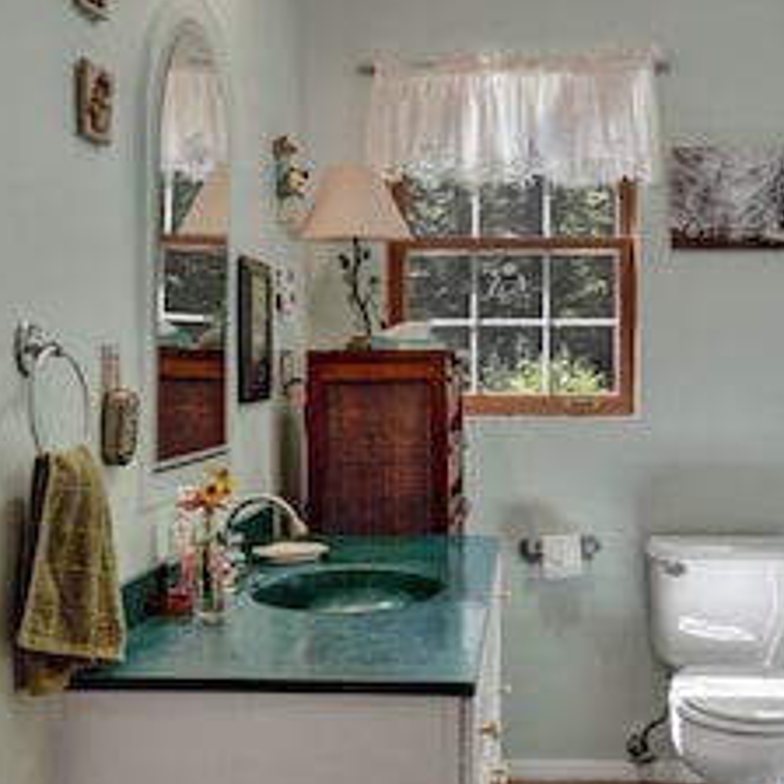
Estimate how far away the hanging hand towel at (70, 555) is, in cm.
145.7
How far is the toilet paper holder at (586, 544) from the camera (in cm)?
344.9
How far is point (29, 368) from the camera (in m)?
1.502
